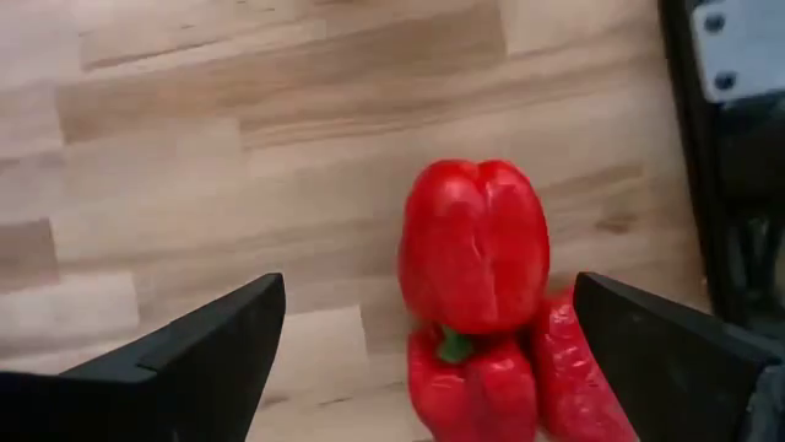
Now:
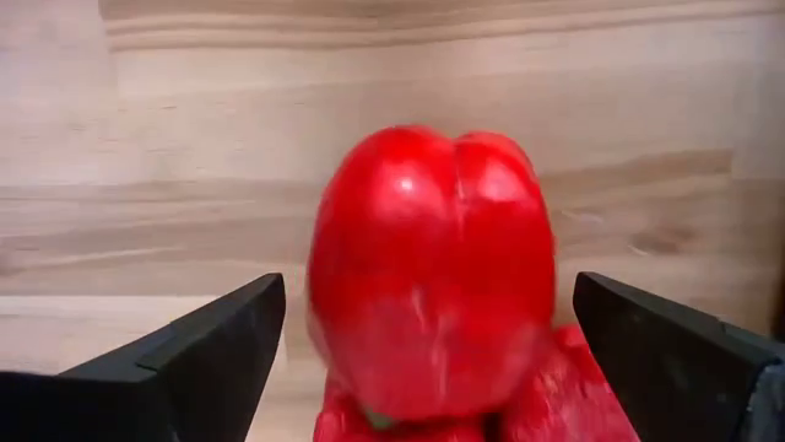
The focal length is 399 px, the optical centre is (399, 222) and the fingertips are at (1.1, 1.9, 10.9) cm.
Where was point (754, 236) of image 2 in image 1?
[671, 214]
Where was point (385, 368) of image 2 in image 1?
[453, 297]
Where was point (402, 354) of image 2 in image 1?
[466, 287]
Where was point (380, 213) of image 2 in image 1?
[442, 207]
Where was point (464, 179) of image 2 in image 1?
[489, 182]
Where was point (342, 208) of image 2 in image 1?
[419, 208]
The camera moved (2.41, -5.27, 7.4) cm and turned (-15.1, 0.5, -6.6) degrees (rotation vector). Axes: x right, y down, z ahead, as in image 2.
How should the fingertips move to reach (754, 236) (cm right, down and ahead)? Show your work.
Same point in image 1: (671, 214)
Lens distortion: small
Without the rotation = (671, 214) rotated by (15.1, -0.5, 6.6) degrees = (679, 139)
Disparity in y = 139 - 236 = -97 px
Pixels from centre = 139 - 222 = -83 px
Depth = (focal length * move down - pixels from centre * move ahead) / disparity = (399 * (-5.27) - (-83) * 7.4) / (-97) = (-2102.73 - (-614.2)) / (-97) = -1488.53 / (-97) = 15.3 cm
Right of the camera: about 13.8 cm
Down from the camera: about 0.5 cm
Offset = (right, down, depth) - fingertips = (13.8, 0.5, 15.3) - (1.1, 1.9, 10.9) = (12.7, -1.4, 4.4) cm
Would the fingertips close on that exact spot? no
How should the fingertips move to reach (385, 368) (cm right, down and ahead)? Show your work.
Same point in image 1: (453, 297)
Lens distortion: small
Without the rotation = (453, 297) rotated by (15.1, -0.5, 6.6) degrees = (446, 197)
Disparity in y = 197 - 368 = -171 px
Pixels from centre = 197 - 222 = -25 px
Depth = (focal length * move down - pixels from centre * move ahead) / disparity = (399 * (-5.27) - (-25) * 7.4) / (-171) = (-2102.73 - (-185)) / (-171) = -1917.73 / (-171) = 11.2 cm
Right of the camera = (x - centre x) * depth / focal length = (385 - 399) * 11.2 / 399 = -0.4 cm
Down from the camera = (y - centre y) * depth / focal length = (368 - 222) * 11.2 / 399 = 4.1 cm
Offset = (right, down, depth) - fingertips = (-0.4, 4.1, 11.2) - (1.1, 1.9, 10.9) = (-1.5, 2.2, 0.3) cm
Would the fingertips close on that exact spot? no
